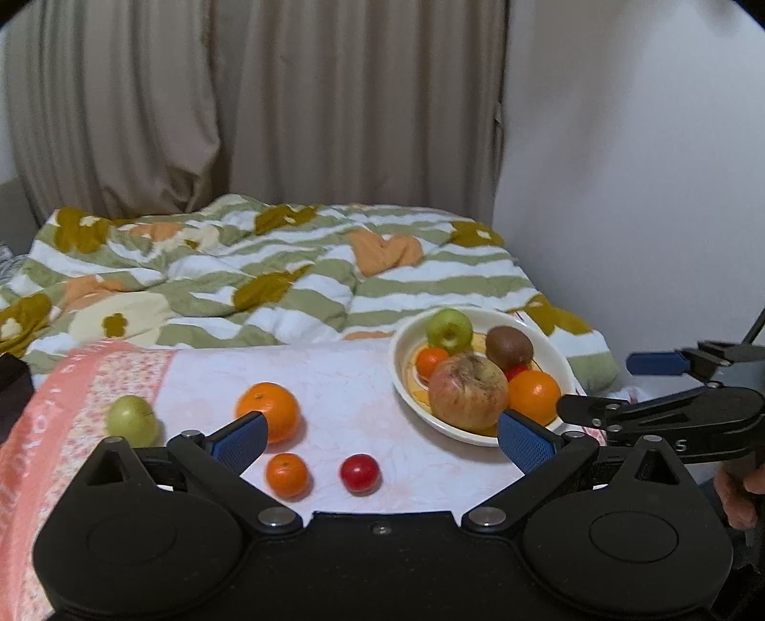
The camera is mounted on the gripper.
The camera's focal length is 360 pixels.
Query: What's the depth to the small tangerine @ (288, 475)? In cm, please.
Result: 25.3 centimetres
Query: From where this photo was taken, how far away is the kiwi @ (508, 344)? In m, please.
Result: 0.369 metres
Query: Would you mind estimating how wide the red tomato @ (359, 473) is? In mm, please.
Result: 31 millimetres
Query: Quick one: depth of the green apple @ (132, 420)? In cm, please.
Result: 25.5 centimetres
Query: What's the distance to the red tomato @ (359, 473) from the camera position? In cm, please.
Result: 26.4 centimetres
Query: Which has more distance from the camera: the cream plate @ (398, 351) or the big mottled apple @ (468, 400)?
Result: the cream plate
